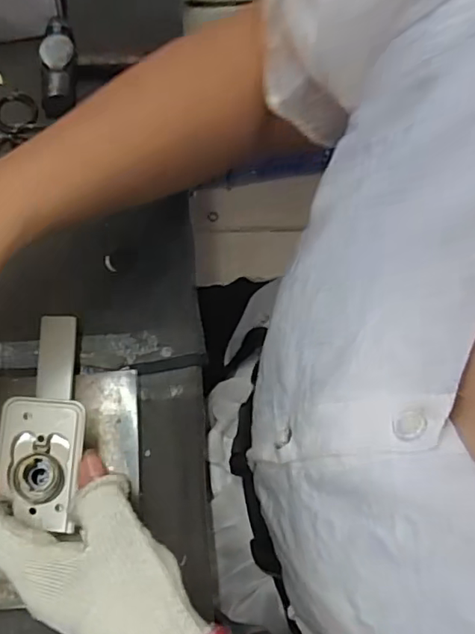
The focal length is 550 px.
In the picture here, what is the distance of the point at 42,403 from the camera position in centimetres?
30.6

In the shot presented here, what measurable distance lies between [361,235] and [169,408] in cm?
16.8

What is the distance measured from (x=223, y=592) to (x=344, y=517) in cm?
21.4

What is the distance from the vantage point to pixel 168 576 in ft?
0.829

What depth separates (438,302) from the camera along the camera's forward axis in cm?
25.7

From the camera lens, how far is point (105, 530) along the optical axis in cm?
25.8

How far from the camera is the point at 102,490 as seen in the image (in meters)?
0.275

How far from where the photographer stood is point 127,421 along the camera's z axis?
1.171 ft

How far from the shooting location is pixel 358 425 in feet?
0.865

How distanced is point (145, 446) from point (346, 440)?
15.8 cm

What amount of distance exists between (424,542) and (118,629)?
0.141 meters

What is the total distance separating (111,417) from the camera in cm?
35.6

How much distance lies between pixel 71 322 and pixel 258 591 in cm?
25.4

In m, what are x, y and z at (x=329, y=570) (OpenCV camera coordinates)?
(0.042, 0.121, 0.253)

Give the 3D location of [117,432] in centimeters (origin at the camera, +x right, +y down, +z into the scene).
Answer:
(-8.2, 8.0, 35.3)

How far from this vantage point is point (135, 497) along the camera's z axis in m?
0.352

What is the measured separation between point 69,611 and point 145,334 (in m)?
0.210

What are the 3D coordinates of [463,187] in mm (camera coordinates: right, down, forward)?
(83, -45, 255)
